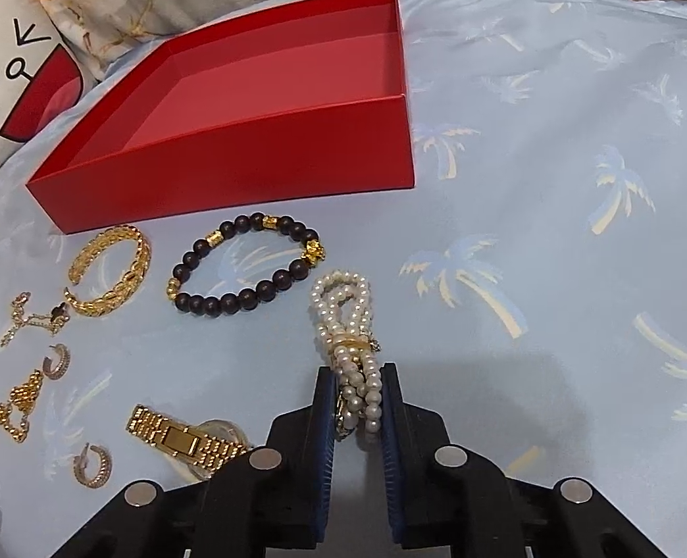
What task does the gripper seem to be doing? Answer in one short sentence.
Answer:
It seems to be picking up jewelry, probably to put it in the box.
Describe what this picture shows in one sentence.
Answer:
A black gripper reaches for a bundle of white beads among gold jewelry and a dark beaded bracelet, with an open red box behind them on light blue fabric printed with palm trees.
Not the pixel distance, the real one: how far is the surface at [238, 54] from the gold watch at [185, 440], in millimeters? No need to be exact. Spell it out.
Answer:
Three hundred seventy-one millimetres
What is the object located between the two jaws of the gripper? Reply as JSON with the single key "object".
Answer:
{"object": "bundle of white pearl-like beads"}
What distance is the surface at [78, 370] from the camera at, in millimeters? No need to be exact. Spell it out.
Answer:
One hundred sixty millimetres
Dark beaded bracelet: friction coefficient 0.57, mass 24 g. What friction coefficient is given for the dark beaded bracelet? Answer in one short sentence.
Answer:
The dark beaded bracelet's friction coefficient is 0.57.
Is the distance from the camera to the empty red box at [251, 154] greater than the distance to the gold watch at [185, 440]?
Answer:
Yes
